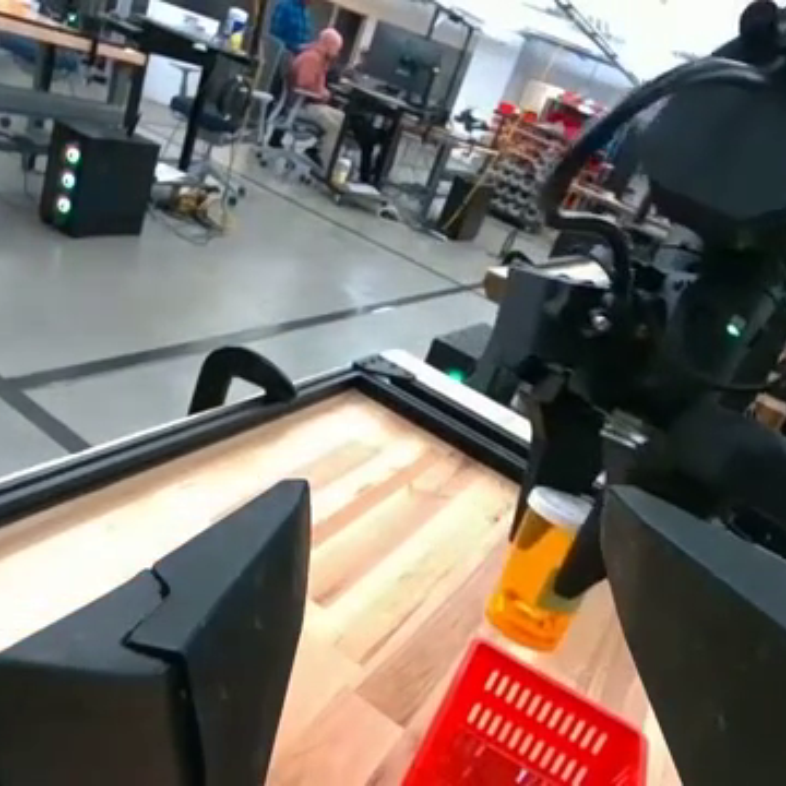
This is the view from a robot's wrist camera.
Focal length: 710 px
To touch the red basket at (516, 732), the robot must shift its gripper 2in right, 11in down and 9in forward.
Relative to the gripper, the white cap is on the right.
